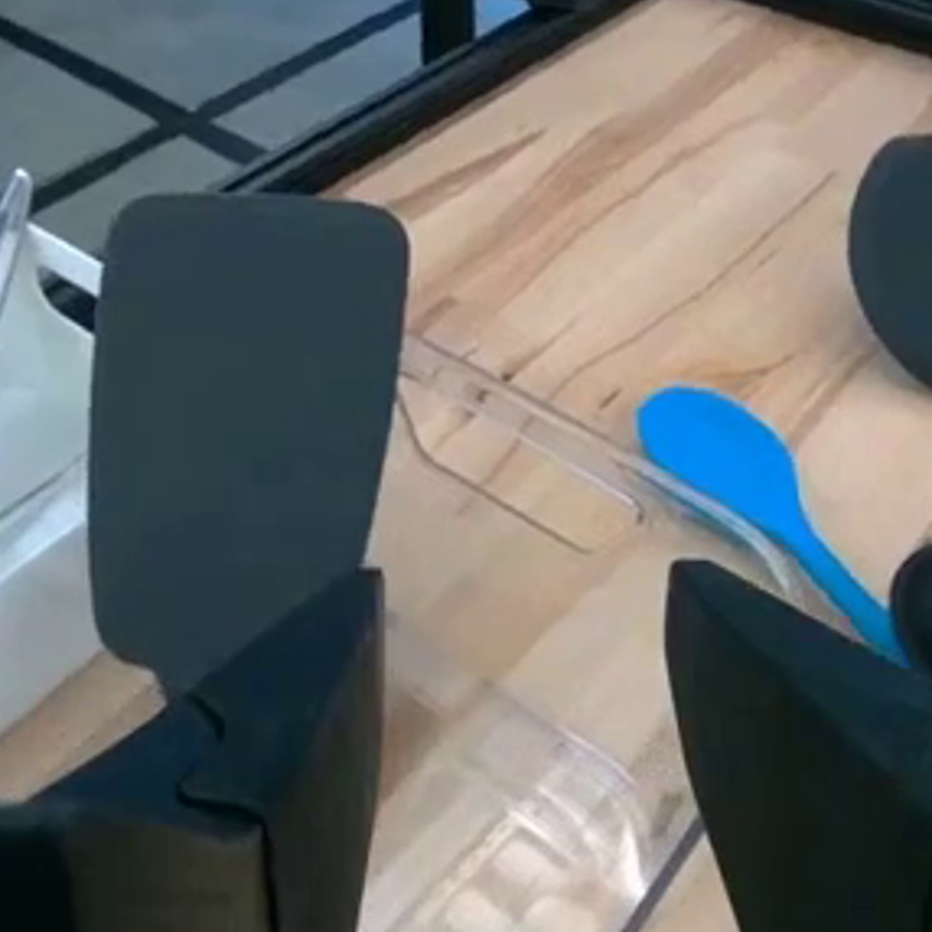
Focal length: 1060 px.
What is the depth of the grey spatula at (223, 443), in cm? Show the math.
True size ≈ 7.2 cm
Edges: (94, 433), (383, 456)
Apparent size = sqrt((383 - 94)^2 + (456 - 433)^2) = 290 px
Distance from the camera = focal length * true size / apparent size = 1060 * 7.2 / 290 = 26.3 cm
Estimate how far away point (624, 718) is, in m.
0.30
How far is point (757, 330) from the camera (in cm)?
41.8
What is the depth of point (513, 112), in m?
0.54
